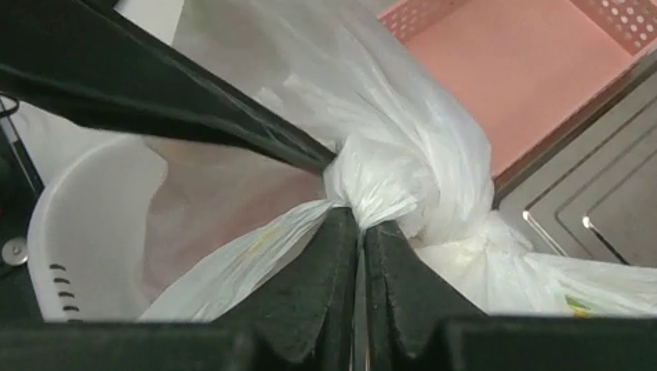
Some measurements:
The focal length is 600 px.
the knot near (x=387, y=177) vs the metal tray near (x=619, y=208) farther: The metal tray.
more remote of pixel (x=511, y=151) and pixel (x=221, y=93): Pixel (x=511, y=151).
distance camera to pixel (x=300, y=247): 13.9 cm.
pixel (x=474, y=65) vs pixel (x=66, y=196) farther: Pixel (x=474, y=65).
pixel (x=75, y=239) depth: 52.2 cm.
